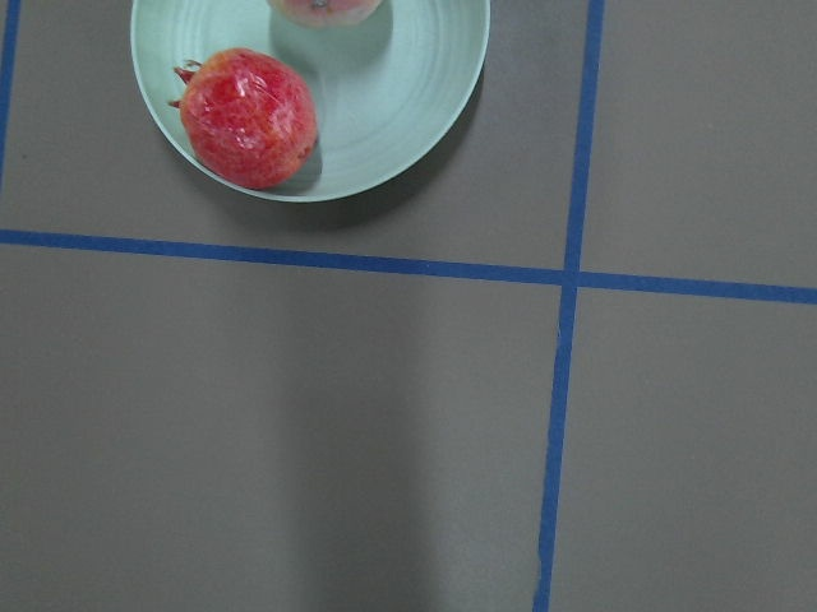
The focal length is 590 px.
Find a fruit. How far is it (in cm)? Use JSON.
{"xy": [245, 107], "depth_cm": 33.3}
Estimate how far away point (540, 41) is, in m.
0.386
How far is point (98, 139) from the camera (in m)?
0.411
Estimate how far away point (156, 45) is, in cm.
38.7
